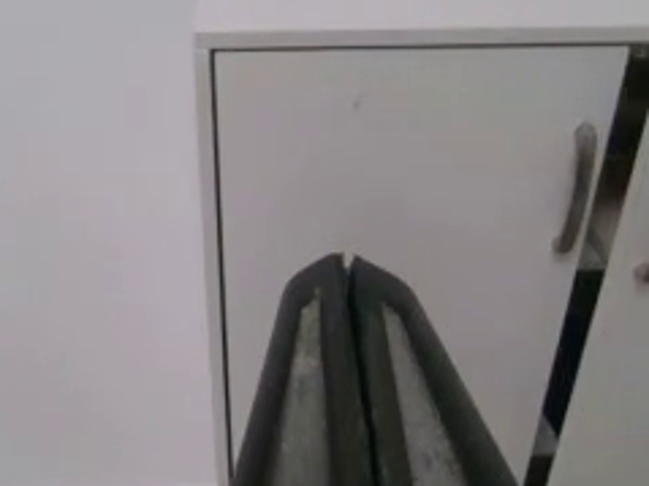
Question: From where the camera sits, does the spot at (90, 229) lie nearer than the spot at (411, 267)? Return a boolean.
Answer: False

Question: Does the spot at (281, 50) fall at a range of less than 90 centimeters from the camera? Return a boolean.
Answer: True

Question: depth from camera for the spot at (558, 147)
Measure in centimeters. Round it. Tell me briefly.
Answer: Depth: 56 centimeters.

Question: what is distance of the spot at (609, 50) to the camera
Measure in centimeters. Round it. Tell me briefly.
Answer: Looks like 53 centimeters.

Question: So how far away from us is the spot at (167, 104) in this picture in centimeters? Round it. Tell me briefly.
Answer: 81 centimeters.

Question: From the camera's point of view, is the spot at (80, 118) more than 100 centimeters away? Return a boolean.
Answer: False

